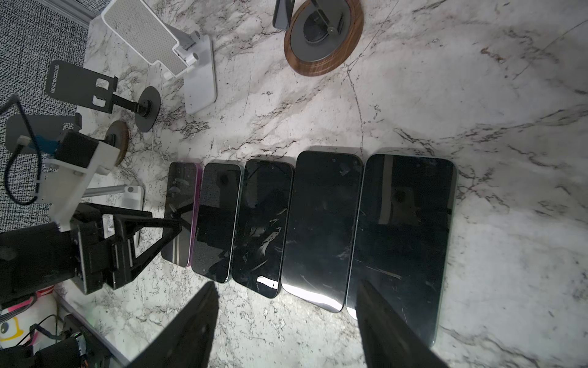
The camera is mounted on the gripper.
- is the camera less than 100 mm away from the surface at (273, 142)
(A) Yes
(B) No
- B
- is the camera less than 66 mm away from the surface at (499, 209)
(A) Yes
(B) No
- B
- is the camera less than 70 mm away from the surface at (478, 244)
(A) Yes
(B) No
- B
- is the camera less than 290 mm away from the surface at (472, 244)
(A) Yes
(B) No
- A
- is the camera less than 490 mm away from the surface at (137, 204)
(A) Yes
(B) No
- A
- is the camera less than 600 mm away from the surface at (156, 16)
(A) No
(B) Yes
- B
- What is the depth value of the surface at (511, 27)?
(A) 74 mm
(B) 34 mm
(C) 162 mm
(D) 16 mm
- C
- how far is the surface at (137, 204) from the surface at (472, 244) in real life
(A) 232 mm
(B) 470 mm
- B
